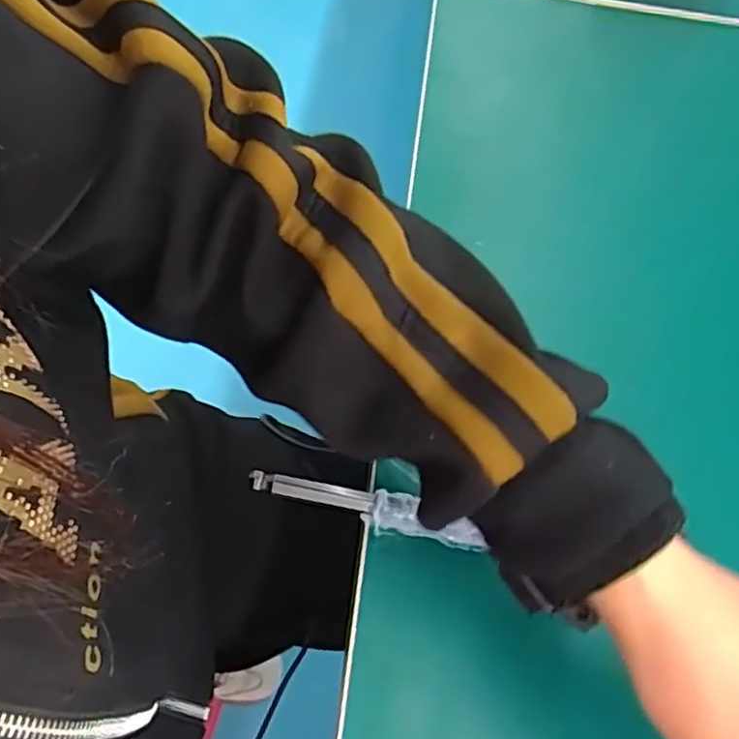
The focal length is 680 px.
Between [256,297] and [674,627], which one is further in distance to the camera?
[256,297]

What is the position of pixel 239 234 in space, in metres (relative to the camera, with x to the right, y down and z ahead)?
(-0.050, -0.052, 0.254)

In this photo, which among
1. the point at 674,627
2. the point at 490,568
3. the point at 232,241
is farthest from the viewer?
the point at 490,568

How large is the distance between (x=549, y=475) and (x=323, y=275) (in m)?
0.108

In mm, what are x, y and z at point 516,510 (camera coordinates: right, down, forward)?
(51, 50, 255)

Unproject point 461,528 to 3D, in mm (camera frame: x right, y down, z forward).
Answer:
(45, 80, 357)

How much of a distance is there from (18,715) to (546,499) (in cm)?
17.9

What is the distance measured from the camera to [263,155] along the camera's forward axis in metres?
0.241

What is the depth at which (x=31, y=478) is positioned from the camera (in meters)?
0.188

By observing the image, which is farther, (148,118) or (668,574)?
(668,574)

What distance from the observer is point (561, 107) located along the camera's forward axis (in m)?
0.553

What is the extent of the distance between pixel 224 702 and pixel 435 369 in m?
0.706

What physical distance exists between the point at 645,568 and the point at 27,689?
0.633ft

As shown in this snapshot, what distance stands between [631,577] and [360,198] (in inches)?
6.30

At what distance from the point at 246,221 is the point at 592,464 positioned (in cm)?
15.2

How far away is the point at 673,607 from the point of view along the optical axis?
23.6cm

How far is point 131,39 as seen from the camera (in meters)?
0.206

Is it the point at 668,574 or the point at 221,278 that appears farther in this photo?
the point at 221,278

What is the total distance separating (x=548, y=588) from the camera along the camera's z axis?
0.855 ft

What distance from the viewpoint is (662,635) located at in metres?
0.235

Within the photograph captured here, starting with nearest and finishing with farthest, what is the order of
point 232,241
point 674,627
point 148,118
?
point 148,118 → point 674,627 → point 232,241

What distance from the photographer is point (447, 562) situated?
358 mm

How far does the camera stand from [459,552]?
359 millimetres
